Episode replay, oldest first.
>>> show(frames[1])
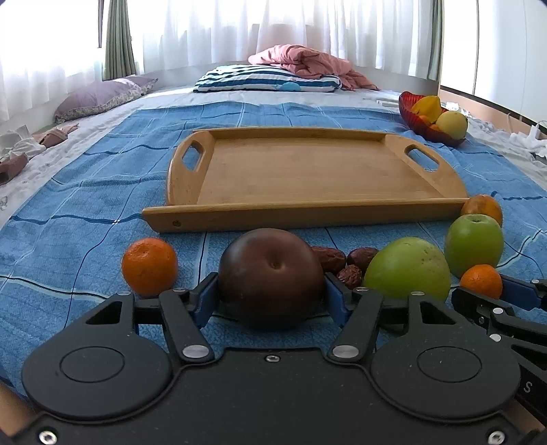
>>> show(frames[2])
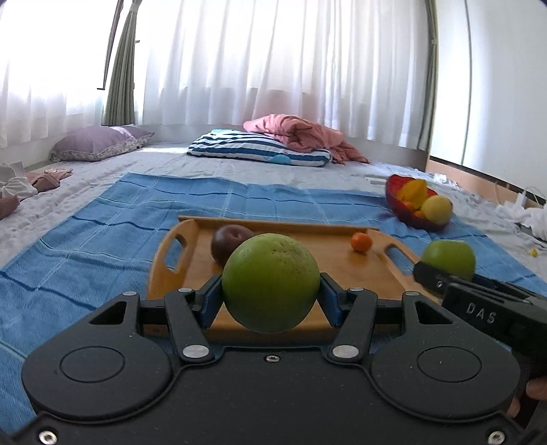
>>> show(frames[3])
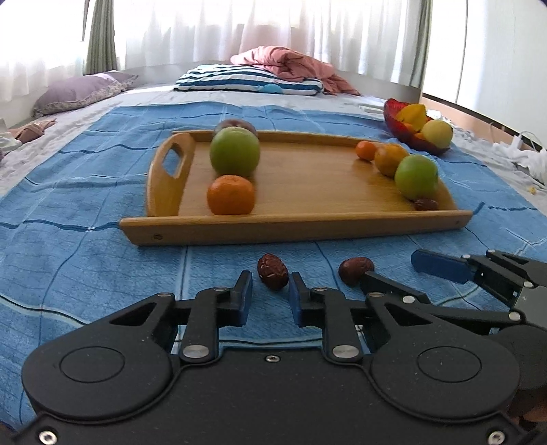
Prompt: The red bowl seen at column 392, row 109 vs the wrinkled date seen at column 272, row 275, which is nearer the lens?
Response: the wrinkled date

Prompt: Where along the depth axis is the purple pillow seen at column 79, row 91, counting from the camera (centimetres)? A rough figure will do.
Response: roughly 84 cm

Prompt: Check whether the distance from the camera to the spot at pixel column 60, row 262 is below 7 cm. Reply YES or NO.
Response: NO

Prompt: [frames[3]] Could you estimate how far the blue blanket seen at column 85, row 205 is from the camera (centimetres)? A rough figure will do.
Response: roughly 23 cm

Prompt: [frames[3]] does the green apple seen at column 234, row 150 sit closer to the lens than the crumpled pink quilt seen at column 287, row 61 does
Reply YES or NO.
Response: YES

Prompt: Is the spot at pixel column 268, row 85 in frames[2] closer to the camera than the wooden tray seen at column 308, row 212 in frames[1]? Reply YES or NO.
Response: NO

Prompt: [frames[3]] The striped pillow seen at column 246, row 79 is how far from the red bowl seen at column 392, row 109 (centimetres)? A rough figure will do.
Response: roughly 71 cm

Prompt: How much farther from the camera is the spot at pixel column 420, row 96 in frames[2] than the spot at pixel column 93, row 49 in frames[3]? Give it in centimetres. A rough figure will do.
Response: 62 cm

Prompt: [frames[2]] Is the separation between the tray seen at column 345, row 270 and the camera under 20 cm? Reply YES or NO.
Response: NO

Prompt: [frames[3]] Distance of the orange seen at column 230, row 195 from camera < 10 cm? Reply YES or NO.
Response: NO

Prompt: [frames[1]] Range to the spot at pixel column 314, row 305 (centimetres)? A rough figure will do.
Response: roughly 13 cm

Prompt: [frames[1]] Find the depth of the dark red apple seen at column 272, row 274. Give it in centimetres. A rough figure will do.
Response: roughly 13 cm

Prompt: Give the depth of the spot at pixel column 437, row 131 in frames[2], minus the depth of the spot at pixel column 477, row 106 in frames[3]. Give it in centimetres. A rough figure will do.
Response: 51 cm

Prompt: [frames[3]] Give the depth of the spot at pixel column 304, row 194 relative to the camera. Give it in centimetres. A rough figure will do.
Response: roughly 28 cm

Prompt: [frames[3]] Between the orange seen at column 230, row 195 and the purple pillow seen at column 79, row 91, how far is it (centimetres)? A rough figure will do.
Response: roughly 123 cm

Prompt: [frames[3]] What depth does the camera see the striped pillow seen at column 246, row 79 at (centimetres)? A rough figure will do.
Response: roughly 105 cm

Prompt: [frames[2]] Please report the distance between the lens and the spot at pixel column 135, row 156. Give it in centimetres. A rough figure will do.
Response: roughly 112 cm

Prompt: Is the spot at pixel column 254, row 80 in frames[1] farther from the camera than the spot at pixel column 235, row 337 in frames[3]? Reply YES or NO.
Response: YES

